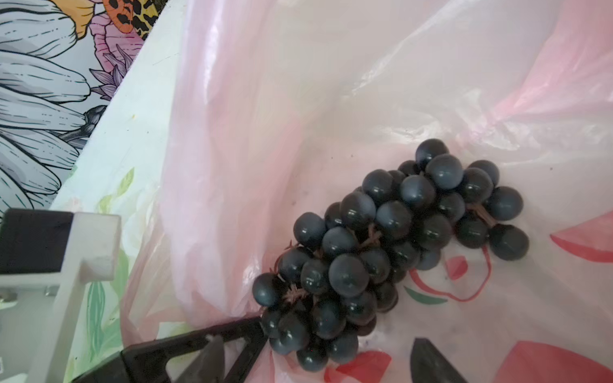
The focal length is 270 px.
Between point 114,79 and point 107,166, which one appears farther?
point 114,79

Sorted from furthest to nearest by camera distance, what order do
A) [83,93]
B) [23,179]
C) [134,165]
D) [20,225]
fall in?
[83,93], [23,179], [134,165], [20,225]

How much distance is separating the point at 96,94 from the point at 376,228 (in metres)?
0.443

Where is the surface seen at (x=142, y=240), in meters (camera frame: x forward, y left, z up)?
(0.261, 0.153, -0.043)

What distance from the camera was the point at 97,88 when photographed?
15.70 inches

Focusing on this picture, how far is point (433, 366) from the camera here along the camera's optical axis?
0.244ft

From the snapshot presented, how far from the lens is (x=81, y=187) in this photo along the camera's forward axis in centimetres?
32.5

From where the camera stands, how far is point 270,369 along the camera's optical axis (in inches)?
6.53

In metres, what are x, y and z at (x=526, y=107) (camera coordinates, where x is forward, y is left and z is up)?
(0.150, -0.125, 0.044)

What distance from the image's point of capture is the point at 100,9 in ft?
1.246

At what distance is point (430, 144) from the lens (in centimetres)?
15.9

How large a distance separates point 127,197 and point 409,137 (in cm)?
27.9

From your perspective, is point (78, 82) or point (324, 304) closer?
point (324, 304)

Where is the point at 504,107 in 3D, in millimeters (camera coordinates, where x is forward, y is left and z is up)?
(156, -117, 46)

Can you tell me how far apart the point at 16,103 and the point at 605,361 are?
0.555 meters

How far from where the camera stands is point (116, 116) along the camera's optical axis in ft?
1.114

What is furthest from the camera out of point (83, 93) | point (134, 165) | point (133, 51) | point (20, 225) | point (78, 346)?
point (133, 51)

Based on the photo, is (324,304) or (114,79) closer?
(324,304)

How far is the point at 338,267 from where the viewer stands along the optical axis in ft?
0.447

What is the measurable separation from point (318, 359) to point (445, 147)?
5.23 inches

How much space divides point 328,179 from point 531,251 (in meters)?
0.131

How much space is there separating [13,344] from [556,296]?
0.260 metres

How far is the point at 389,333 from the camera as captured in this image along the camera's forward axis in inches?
6.31
